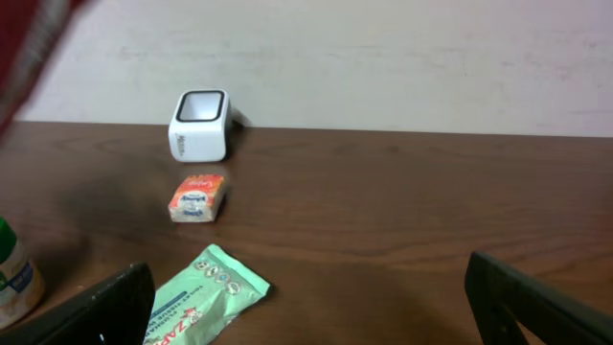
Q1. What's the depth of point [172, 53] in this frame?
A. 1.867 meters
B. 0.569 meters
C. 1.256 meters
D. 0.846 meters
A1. B

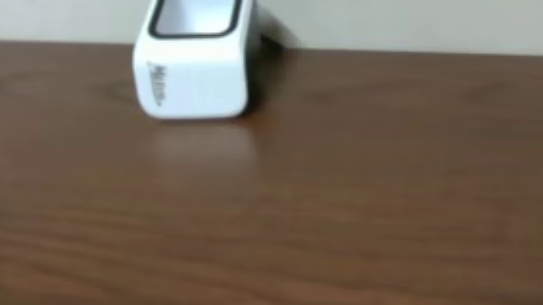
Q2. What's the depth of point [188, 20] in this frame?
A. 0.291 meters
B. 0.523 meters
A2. B

